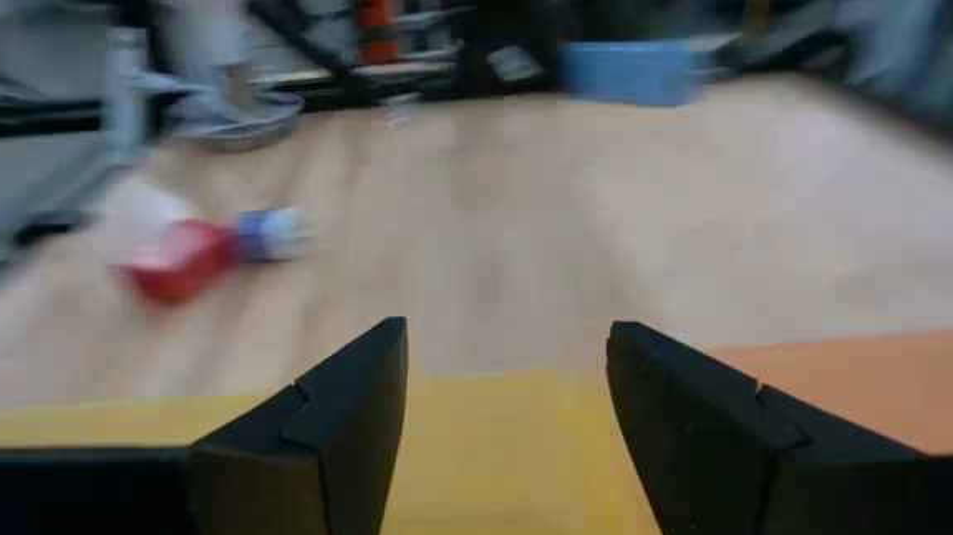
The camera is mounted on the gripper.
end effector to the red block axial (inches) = 8.0
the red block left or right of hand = left
